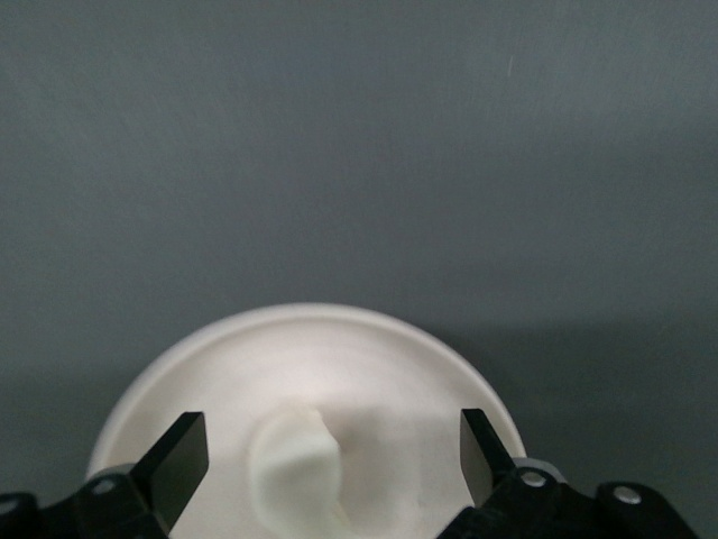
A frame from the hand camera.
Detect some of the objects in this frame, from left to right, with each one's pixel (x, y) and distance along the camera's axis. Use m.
1. white object: [295, 465]; 0.220 m
2. white object: [392, 395]; 0.216 m

